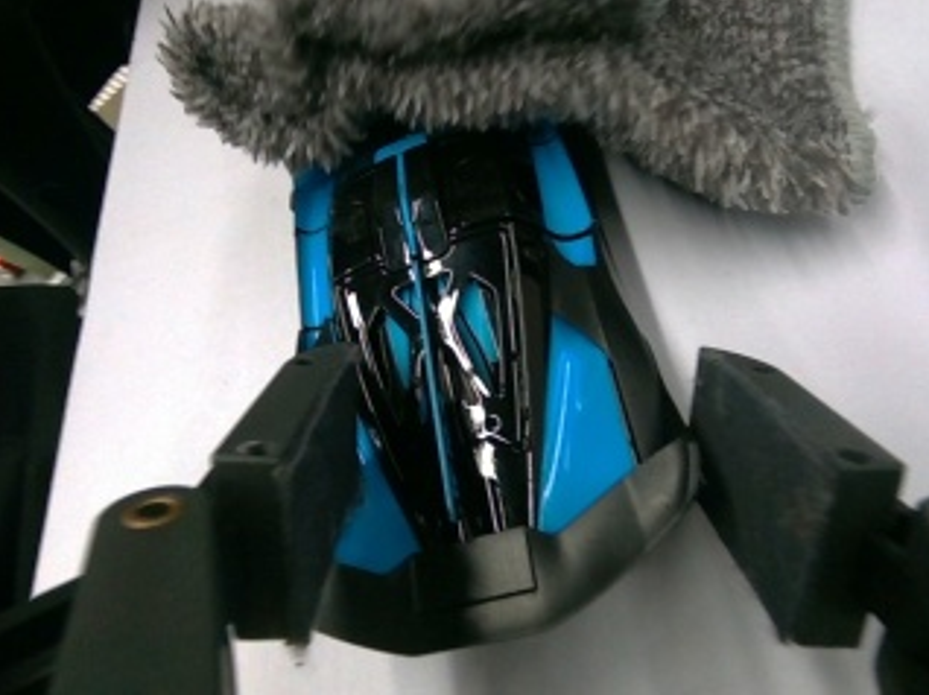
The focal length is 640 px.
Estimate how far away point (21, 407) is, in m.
0.269
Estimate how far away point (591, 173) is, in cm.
15.0
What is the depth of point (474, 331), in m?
0.094
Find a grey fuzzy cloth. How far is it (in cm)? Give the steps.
Location: (699, 77)
Opposite edges: (185, 103), (854, 103)
Span in the image = 854 - 185 = 669 px
Actual span: about 14.0 cm
Depth = focal length * actual span / span in the image = 640 * 14.0 / 669 = 13.4 cm
